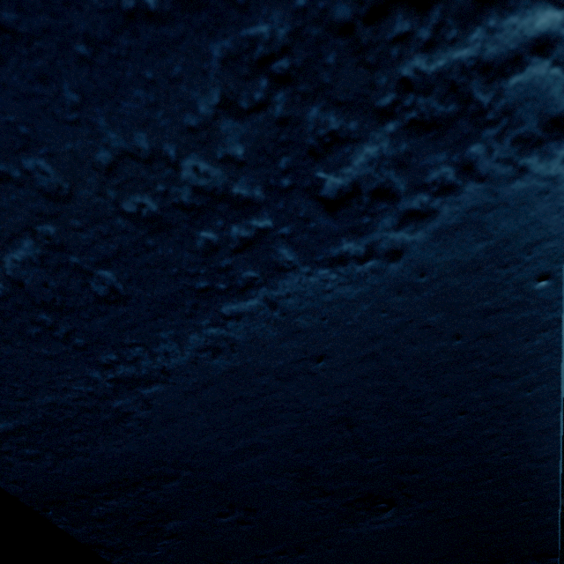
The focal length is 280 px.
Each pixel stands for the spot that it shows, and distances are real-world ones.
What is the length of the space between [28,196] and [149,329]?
0.19m

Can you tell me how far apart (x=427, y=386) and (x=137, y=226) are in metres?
0.44

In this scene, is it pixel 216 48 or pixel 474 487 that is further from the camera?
pixel 474 487

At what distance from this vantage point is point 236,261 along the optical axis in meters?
0.32

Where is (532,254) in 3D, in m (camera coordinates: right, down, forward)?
(0.30, -0.03, 0.34)

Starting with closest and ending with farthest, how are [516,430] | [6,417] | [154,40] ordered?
[154,40], [6,417], [516,430]

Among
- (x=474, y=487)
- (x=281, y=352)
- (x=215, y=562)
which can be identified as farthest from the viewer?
(x=215, y=562)

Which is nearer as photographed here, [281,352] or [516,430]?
[281,352]

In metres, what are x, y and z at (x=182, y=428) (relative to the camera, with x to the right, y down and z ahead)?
(-0.15, 0.23, 0.43)

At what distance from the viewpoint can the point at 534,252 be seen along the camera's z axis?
13.2 inches

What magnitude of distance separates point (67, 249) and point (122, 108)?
161mm

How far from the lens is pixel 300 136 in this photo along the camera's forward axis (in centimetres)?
27

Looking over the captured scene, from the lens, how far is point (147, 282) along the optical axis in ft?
1.08

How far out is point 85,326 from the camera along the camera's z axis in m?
0.35

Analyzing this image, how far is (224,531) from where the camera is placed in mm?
559

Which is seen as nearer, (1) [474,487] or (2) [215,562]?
(1) [474,487]

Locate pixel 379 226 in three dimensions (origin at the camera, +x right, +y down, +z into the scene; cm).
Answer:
(11, -6, 31)

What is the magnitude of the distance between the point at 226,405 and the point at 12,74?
428 millimetres

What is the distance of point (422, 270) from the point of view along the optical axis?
34 cm

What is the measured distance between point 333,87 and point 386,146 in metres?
0.07

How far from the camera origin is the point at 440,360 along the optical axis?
0.40 metres

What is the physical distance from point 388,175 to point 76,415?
53 cm

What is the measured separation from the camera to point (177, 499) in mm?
507
